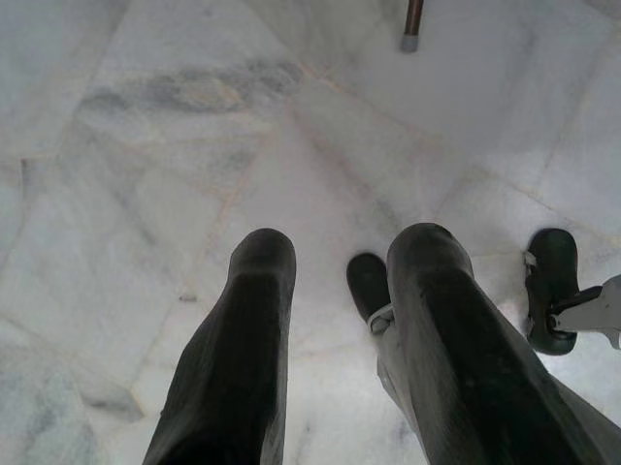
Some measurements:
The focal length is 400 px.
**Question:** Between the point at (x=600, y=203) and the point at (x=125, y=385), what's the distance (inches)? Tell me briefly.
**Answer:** The distance of the point at (x=600, y=203) from the point at (x=125, y=385) is about 31.9 in.

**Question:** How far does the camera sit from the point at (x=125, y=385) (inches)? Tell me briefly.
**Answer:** Looking through the camera, the point at (x=125, y=385) is about 26.2 in away.

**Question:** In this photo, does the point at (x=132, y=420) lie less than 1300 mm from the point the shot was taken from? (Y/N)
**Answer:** Y

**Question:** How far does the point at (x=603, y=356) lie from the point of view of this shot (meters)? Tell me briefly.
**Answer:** Relative to the camera, the point at (x=603, y=356) sits at a depth of 0.601 m.

